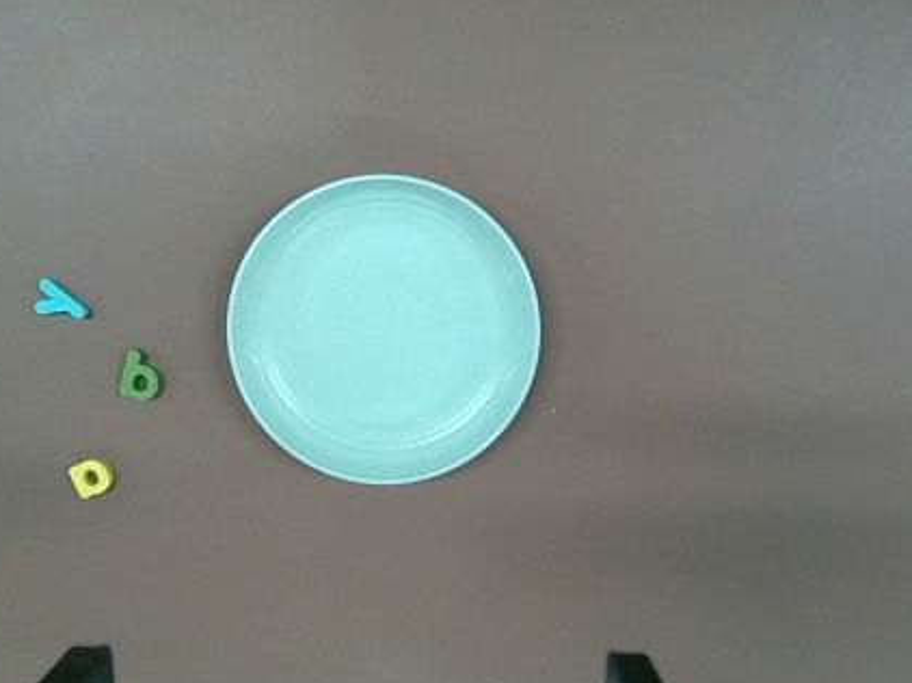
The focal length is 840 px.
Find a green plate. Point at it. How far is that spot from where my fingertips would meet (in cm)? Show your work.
Where the fingertips would meet: at (367, 671), depth ≈ 16.4 cm
Green plate: at (385, 329), depth ≈ 55.2 cm
Forward = object depth − fingertip depth = 55.2 − 16.4 = 38.8 cm
Right of the fingertips ≈ -1.4 cm
Down from the fingertips ≈ -8.4 cm
Straight-line distance = √(forward² + right² + down²) = √(38.8² + (-1.4)² + (-8.4)²) = 39.7 cm
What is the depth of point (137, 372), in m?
0.56
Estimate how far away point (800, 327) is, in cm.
55.4
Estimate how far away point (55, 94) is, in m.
0.53
